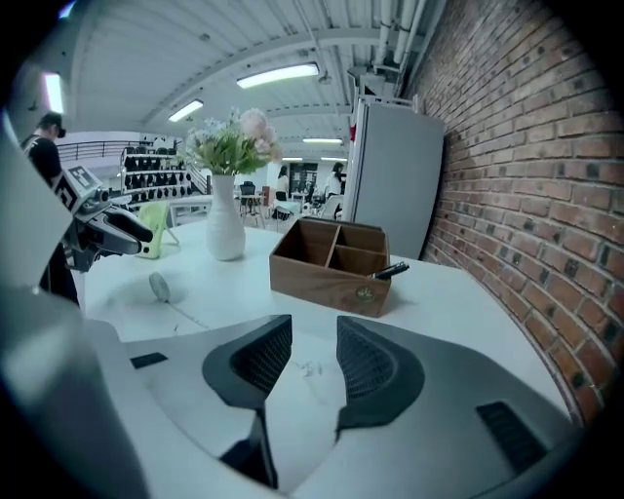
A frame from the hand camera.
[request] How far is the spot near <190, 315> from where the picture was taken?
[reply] Around 0.177 m.
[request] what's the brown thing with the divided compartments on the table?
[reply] it's a wooden desk organizer box.
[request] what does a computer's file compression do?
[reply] it makes files take up less storage space by encoding their data more efficiently.
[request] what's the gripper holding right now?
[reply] nothing
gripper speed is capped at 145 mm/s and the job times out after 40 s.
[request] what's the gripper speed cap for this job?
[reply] 145 mm/s
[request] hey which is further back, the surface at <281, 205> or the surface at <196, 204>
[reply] The surface at <281, 205>.
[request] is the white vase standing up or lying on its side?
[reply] standing upright
